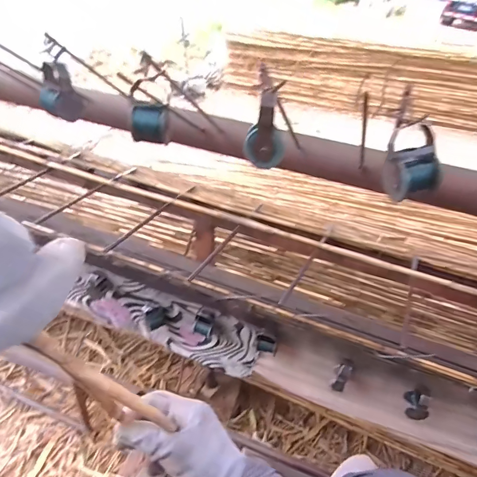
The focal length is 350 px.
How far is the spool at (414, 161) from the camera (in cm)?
37.9
